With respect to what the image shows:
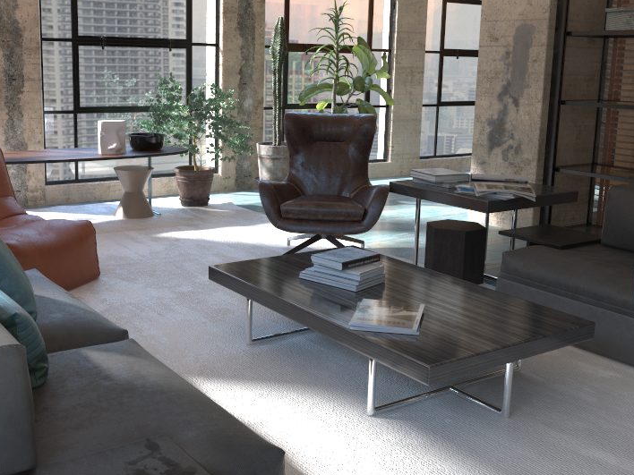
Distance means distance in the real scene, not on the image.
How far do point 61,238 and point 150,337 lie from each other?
102 cm

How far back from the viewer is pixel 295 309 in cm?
325

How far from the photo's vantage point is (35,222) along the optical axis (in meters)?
4.48

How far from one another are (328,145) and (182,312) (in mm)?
1961

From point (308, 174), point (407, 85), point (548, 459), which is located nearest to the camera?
point (548, 459)

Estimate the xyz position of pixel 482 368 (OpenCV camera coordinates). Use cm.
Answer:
(57, 45, 282)

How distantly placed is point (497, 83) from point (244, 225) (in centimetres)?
232

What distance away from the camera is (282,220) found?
4.91 metres

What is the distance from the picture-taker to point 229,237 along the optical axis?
580 cm

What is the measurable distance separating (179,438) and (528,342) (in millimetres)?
1485

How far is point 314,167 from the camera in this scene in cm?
551

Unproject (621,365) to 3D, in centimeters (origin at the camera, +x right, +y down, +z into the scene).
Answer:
(134, 56, 361)

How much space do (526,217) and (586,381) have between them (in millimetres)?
3039

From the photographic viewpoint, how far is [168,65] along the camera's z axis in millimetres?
7386

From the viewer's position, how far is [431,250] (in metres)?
4.79

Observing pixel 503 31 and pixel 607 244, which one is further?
pixel 503 31

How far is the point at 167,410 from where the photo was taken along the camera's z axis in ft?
6.89

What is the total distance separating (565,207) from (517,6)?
1646mm

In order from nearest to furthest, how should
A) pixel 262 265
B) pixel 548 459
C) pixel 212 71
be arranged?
pixel 548 459 → pixel 262 265 → pixel 212 71

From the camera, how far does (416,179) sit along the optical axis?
195 inches

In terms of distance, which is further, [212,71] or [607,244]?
[212,71]

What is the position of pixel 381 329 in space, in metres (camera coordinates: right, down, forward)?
(0.24, 0.34, 2.96)

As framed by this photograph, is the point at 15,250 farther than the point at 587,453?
Yes
